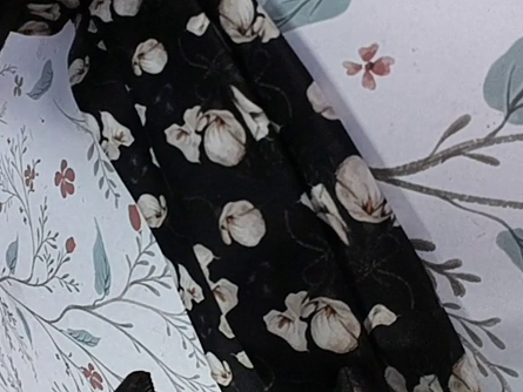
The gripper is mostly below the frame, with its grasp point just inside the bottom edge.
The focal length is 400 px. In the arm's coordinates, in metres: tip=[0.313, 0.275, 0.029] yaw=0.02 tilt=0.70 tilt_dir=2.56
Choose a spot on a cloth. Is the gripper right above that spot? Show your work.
Cloth: pixel (312, 303)
Where the gripper would land: (266, 367)
Gap right in the image ≈ 0.012 m
Gap up in the image ≈ 0.022 m
Image right, in the arm's axes = (cos(yaw), sin(yaw)) = (cos(0.02), sin(0.02)) = (1.000, 0.020)
Image up, in the arm's axes = (-sin(yaw), cos(yaw)) = (-0.020, 1.000)
Move = gap right × image right + gap up × image up = 0.012 × (1.000, 0.020) + 0.022 × (-0.020, 1.000) = (0.012, 0.022) m
Goal = tip + move = (0.313, 0.275) + (0.012, 0.022) = (0.325, 0.297) m
Length of the move = √(0.012² + 0.022²) = 0.025 m
Lined up (within 0.02 m)? 0.025 ≥ 0.02, so no
